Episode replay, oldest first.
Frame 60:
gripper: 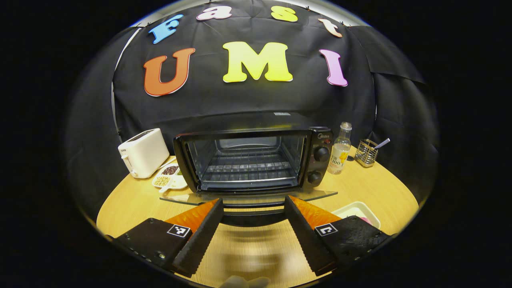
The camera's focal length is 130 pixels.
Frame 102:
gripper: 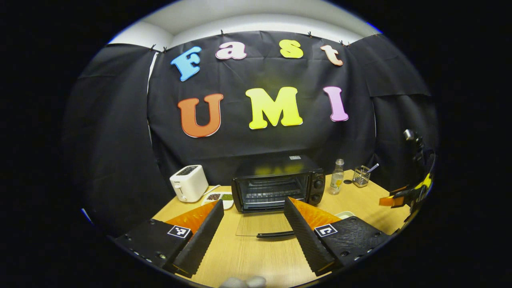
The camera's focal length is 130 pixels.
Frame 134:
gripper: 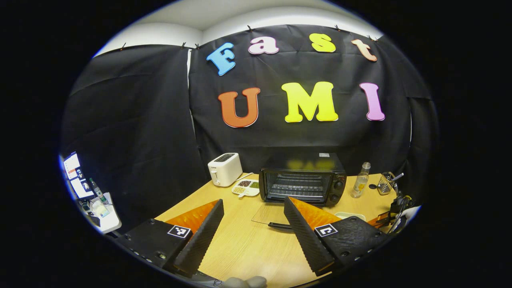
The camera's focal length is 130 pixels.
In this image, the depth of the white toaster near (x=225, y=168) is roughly 26 inches.
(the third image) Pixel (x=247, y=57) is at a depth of 29 inches.
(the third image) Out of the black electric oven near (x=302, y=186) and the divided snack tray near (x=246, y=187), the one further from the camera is the divided snack tray.
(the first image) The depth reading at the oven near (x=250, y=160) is 15 inches.
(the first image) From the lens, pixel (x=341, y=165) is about 13 inches away.
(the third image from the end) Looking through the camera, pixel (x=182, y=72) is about 18 inches away.
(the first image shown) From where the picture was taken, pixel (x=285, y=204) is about 6 inches away.
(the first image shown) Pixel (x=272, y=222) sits 5 inches from the camera.
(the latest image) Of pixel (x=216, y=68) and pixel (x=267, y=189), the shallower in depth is pixel (x=267, y=189).
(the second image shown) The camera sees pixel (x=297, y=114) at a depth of 30 inches.
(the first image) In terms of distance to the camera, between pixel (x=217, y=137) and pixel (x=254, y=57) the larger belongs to pixel (x=254, y=57).
